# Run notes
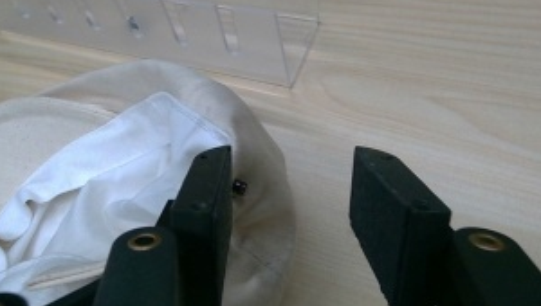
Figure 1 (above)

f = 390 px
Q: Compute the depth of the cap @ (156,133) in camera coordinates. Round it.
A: Around 22cm.
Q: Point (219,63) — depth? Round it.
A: Around 27cm.
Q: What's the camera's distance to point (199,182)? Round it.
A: Around 9cm.
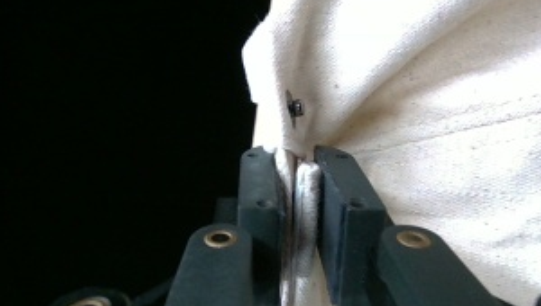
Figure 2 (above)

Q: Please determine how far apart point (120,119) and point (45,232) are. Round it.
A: Around 36cm.
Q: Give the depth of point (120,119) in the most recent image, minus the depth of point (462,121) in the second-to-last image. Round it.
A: 86cm.
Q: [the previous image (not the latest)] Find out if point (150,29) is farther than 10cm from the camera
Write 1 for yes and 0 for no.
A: 1
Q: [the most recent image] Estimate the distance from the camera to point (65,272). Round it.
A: Around 104cm.
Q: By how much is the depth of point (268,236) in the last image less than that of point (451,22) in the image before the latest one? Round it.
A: 18cm.
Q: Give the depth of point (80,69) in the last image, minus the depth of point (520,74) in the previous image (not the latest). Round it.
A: 78cm.
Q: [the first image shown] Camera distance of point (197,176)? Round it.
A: Around 9cm.
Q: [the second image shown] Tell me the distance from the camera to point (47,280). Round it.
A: Around 101cm.
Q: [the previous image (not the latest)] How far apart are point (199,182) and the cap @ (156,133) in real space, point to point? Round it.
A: Around 14cm.
